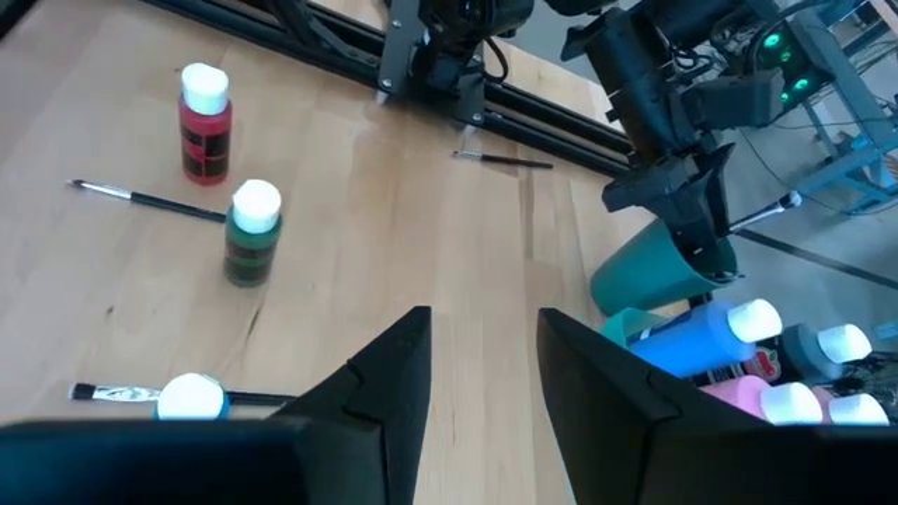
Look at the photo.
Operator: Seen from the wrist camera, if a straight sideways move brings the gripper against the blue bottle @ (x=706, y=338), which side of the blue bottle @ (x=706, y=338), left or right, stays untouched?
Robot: right
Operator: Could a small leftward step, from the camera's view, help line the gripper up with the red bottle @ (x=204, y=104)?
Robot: yes
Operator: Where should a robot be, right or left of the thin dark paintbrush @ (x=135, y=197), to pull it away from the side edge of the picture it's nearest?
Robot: right
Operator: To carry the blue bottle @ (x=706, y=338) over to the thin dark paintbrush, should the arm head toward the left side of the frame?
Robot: yes
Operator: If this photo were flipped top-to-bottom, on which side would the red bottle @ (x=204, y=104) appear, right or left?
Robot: left
